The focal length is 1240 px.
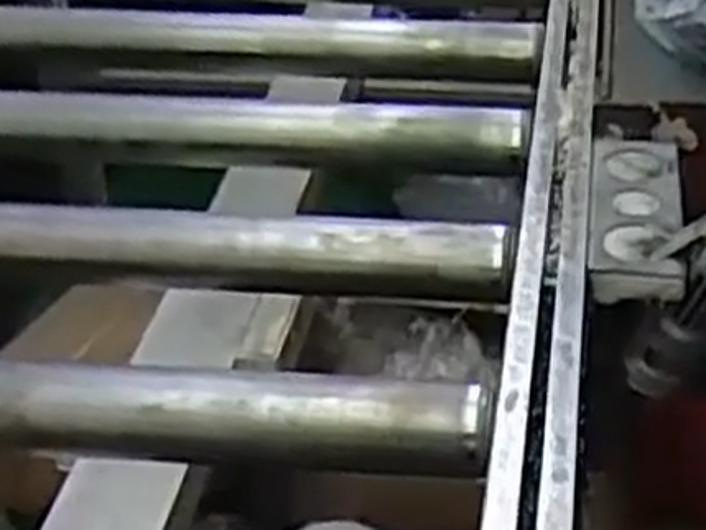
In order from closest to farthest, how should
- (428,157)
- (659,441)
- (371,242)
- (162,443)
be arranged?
(162,443), (371,242), (428,157), (659,441)

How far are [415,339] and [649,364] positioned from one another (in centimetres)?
62.2

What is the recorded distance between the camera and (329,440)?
0.64 metres

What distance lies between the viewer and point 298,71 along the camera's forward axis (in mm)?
1016

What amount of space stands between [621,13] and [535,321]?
33.8cm

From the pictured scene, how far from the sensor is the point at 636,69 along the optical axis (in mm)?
830

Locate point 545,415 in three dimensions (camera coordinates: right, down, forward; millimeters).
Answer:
(94, 74, 598)

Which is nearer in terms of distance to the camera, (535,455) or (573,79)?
(535,455)

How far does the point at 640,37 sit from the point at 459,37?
0.16m

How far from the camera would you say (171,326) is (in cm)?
105.9

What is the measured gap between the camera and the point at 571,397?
1.966ft

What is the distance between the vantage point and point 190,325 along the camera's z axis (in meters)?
1.06

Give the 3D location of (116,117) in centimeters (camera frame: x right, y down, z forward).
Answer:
(-16.6, -10.4, 90.0)

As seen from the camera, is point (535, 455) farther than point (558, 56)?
No

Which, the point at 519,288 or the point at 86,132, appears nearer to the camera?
the point at 519,288

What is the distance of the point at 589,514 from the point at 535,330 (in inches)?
16.32

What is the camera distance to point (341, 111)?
0.86m

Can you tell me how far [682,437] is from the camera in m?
0.96

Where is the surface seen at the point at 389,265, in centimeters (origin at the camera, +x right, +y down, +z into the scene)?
(2.2, 0.0, 75.3)

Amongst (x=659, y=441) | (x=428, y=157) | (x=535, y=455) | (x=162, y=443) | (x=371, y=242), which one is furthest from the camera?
(x=659, y=441)

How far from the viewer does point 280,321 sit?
1037 millimetres

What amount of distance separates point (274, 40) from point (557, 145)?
0.972ft

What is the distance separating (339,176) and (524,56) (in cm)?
19.7
